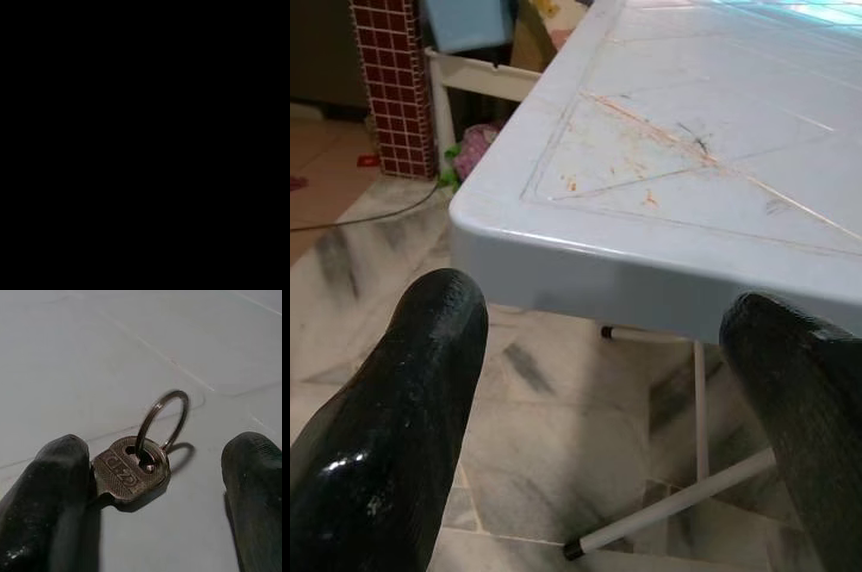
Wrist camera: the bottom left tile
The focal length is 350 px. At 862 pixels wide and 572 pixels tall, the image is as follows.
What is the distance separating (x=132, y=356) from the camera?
0.168 metres

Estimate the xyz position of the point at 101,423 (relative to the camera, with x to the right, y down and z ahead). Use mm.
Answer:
(-15, -2, 127)

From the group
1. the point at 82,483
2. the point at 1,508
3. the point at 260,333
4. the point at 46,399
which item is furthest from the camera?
the point at 260,333

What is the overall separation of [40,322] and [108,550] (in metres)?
0.133

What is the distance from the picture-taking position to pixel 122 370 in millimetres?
158

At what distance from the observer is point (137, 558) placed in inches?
3.58

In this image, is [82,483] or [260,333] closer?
[82,483]

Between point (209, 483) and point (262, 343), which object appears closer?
point (209, 483)

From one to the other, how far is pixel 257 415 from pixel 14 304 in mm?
143

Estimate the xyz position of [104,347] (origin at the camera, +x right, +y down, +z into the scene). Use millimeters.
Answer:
(-18, -41, 170)

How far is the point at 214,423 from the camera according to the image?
138 mm

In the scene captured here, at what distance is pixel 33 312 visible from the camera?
18.8 cm

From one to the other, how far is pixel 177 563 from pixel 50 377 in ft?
0.302

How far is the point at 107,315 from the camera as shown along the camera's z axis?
0.197m

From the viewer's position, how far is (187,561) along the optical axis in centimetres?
9.2

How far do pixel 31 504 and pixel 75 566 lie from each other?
24 millimetres

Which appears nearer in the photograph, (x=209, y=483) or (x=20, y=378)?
(x=209, y=483)

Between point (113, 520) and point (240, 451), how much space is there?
0.042 m

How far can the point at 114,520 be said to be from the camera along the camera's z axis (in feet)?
0.323

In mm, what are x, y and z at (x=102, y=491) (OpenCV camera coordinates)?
(-11, 18, 102)

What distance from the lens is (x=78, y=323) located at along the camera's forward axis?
0.608 feet

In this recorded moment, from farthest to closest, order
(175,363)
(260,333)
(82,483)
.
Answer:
(260,333) > (175,363) > (82,483)

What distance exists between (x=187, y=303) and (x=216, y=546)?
0.572 feet
